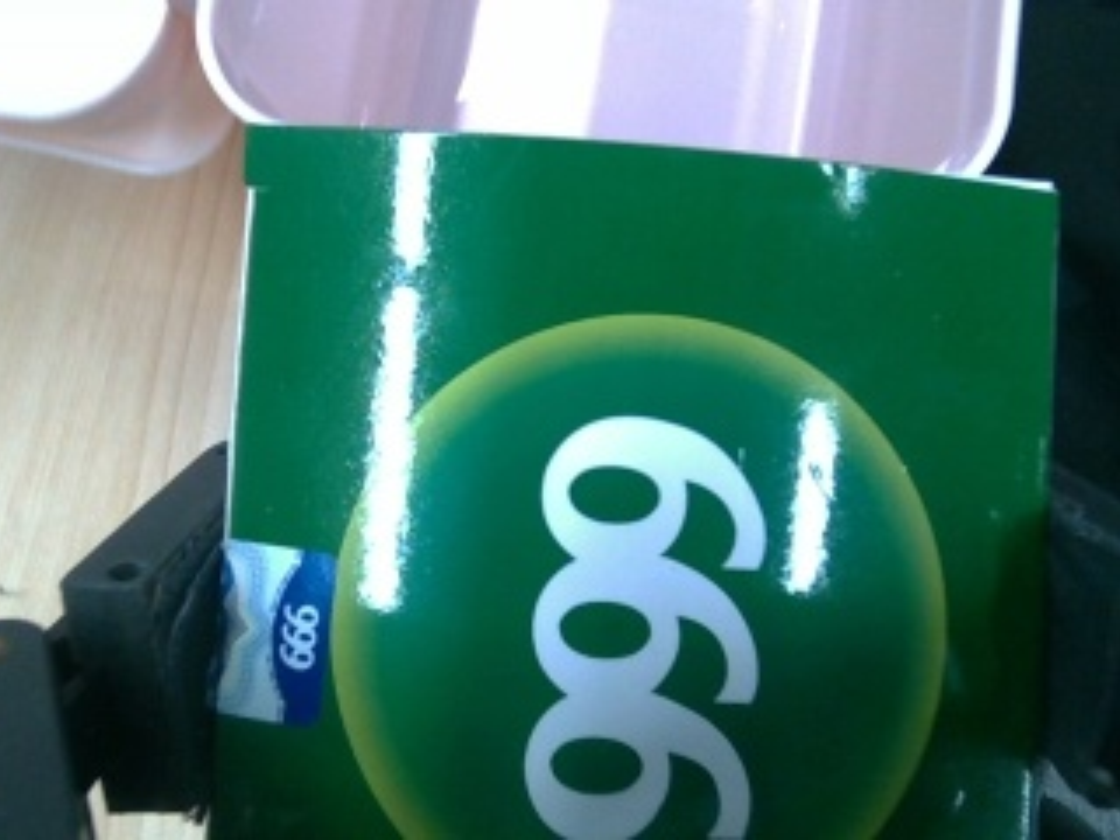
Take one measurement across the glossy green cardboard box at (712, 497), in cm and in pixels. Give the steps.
Physical size ~ 7.5 cm
Edges: (232, 480), (1044, 509)
Apparent size = sqrt((1044 - 232)**2 + (509 - 480)**2) = 813 px
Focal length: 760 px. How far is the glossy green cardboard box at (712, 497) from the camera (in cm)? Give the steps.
Depth = focal length * physical size / apparent size = 760 * 7.5 / 813 = 7.0 cm
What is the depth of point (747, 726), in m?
0.068
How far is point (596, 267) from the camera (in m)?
0.069
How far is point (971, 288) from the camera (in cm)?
6.9
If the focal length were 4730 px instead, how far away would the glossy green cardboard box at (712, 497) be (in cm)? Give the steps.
Depth = focal length * physical size / apparent size = 4730 * 7.5 / 813 = 43.6 cm
